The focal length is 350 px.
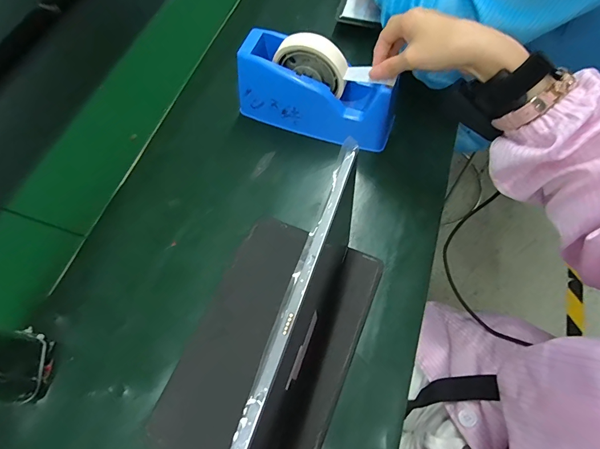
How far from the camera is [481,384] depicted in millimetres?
421

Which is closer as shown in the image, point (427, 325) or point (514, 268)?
point (427, 325)

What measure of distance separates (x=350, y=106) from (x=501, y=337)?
1.154 feet

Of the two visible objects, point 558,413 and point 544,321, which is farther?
point 544,321

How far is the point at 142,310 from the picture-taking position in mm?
373

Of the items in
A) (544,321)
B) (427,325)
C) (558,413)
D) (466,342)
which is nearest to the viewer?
(558,413)

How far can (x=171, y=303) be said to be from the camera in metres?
0.374

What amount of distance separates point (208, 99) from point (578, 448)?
514 millimetres

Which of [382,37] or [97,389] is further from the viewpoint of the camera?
[382,37]

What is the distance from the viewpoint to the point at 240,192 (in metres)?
0.432

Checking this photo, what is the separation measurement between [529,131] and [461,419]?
1.067ft

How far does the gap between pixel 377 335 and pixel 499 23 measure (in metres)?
0.357

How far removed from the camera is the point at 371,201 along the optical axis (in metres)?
0.426

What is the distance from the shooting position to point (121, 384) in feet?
1.126

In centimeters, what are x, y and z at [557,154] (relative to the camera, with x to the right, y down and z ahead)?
(21.1, -5.7, 28.6)

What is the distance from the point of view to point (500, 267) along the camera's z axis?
1127mm

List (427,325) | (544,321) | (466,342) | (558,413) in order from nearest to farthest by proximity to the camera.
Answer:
1. (558,413)
2. (466,342)
3. (427,325)
4. (544,321)

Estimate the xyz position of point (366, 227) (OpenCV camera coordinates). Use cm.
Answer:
(7.8, 0.3, 41.3)

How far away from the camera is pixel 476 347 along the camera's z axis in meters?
0.457

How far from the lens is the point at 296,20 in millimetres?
560

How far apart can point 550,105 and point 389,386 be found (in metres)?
0.289

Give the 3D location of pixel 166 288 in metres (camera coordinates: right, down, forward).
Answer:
(-0.146, 0.070, 0.381)
